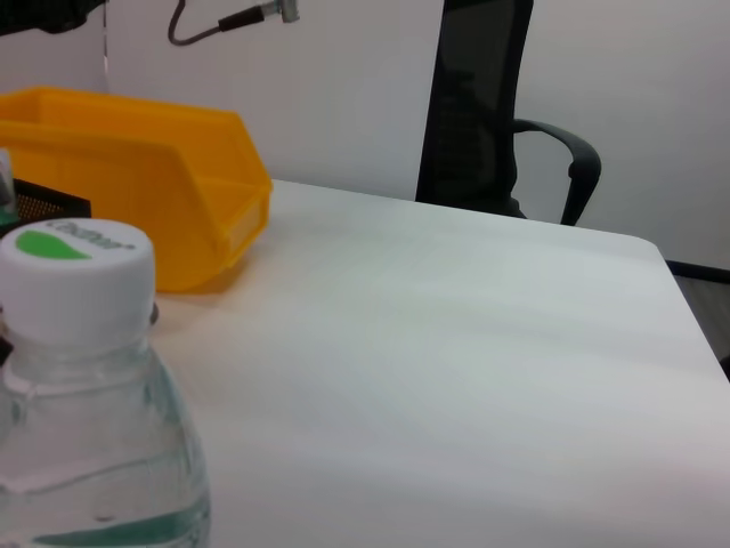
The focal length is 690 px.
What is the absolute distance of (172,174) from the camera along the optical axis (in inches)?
18.94

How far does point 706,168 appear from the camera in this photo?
2587mm

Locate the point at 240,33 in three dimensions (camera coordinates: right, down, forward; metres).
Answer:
(-0.138, -0.287, 0.824)

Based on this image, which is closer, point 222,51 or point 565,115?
point 222,51

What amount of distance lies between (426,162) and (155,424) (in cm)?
176.3

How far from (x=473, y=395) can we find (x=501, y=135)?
4.828 feet

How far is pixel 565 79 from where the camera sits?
251.5 cm

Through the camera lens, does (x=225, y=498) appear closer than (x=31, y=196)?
Yes

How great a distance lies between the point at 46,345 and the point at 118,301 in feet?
0.06

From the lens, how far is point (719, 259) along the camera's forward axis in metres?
2.72

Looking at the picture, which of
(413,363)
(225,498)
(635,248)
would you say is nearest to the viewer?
(225,498)

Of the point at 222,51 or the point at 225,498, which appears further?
the point at 222,51

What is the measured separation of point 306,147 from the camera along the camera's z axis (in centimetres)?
86.6

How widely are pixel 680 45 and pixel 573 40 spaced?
0.36 m

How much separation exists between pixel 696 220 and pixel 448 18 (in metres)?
1.46

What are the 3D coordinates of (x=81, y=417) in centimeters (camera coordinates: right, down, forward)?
(-5.9, 3.0, 15.0)

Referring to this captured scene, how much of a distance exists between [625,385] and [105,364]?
0.41m

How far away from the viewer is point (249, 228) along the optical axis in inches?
22.40

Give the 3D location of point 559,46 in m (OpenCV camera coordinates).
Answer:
(0.714, -0.814, 2.473)

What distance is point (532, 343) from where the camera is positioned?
52.2 cm

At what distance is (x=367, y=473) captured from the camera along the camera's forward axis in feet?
1.20

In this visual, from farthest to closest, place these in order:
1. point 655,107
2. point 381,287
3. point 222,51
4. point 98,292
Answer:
point 655,107 → point 222,51 → point 381,287 → point 98,292

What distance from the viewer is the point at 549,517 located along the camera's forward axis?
350 mm
